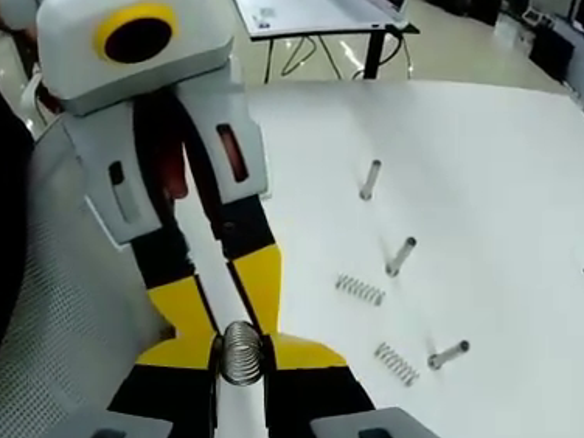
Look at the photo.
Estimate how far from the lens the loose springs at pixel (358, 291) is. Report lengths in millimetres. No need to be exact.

about 332 millimetres

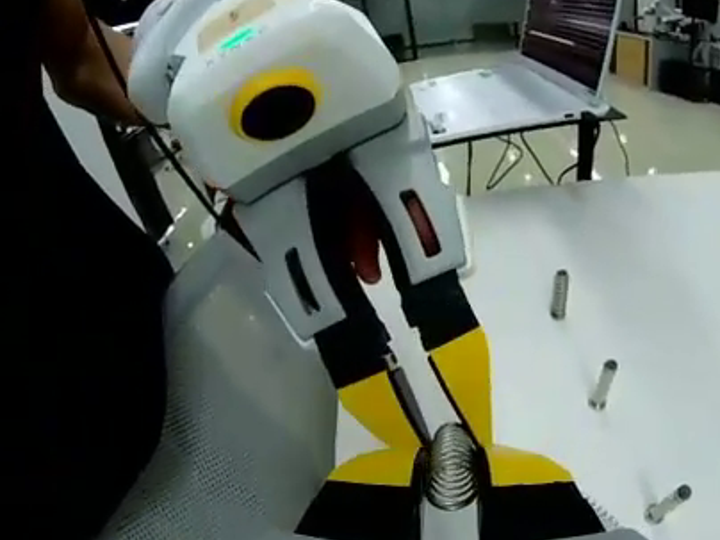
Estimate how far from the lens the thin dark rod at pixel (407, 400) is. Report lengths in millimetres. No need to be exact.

about 131 millimetres

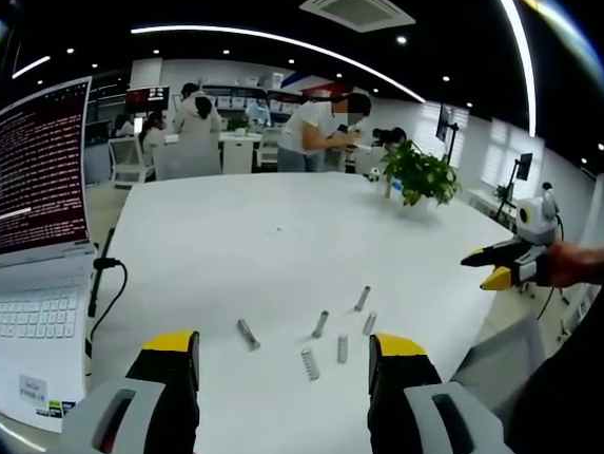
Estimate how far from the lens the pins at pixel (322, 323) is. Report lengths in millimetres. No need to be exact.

about 330 millimetres

